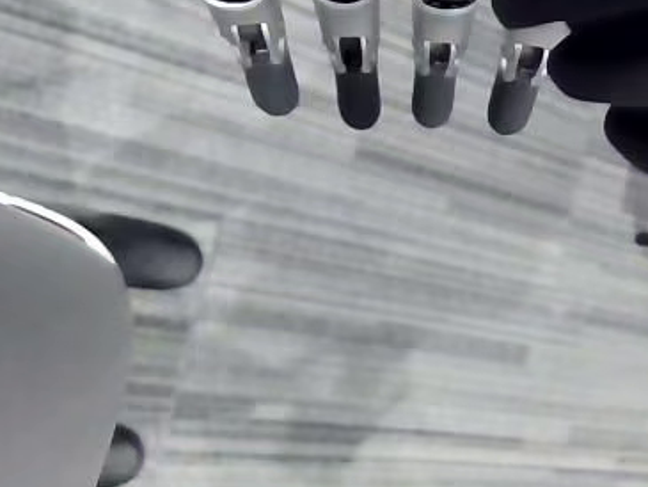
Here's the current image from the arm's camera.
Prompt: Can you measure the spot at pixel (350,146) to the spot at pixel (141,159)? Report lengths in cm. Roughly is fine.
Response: Approx. 23 centimeters.

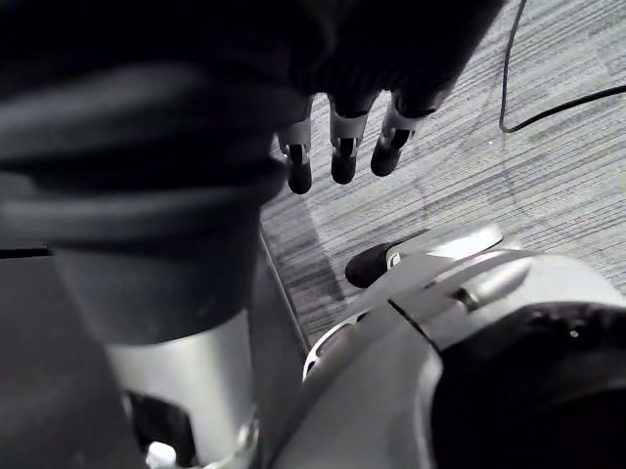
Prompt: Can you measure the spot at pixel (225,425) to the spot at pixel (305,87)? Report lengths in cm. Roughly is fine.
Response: Approx. 8 centimeters.

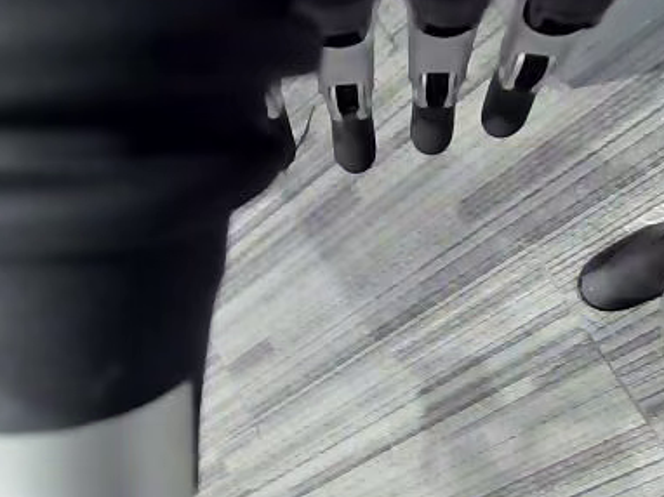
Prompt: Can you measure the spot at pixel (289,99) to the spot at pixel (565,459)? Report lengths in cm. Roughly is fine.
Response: Approx. 58 centimeters.

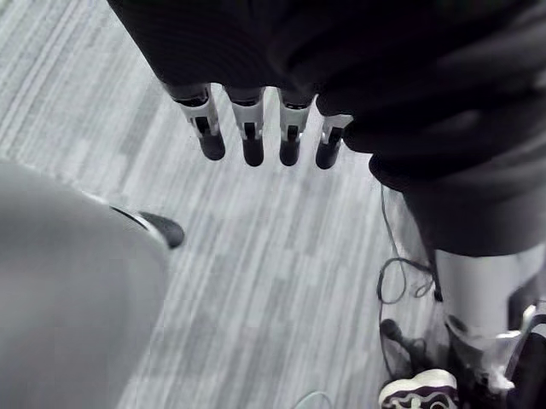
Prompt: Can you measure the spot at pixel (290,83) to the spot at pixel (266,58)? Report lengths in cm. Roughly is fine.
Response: Approx. 1 centimeter.

